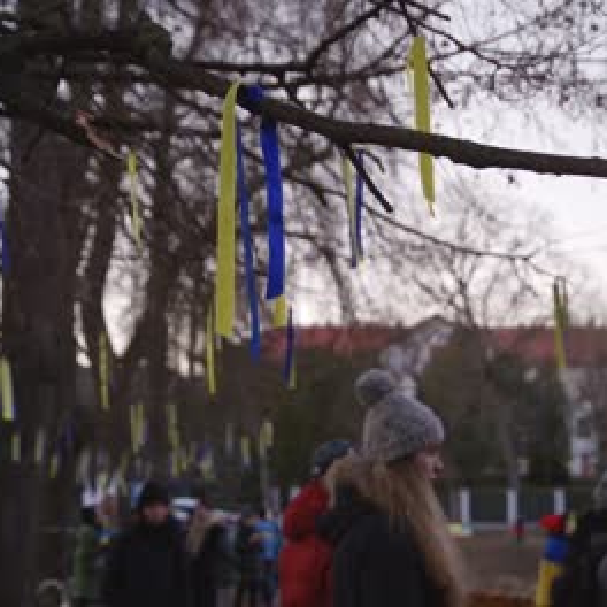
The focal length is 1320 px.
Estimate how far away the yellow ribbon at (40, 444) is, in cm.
1215.2
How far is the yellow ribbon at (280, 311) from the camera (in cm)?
516.4
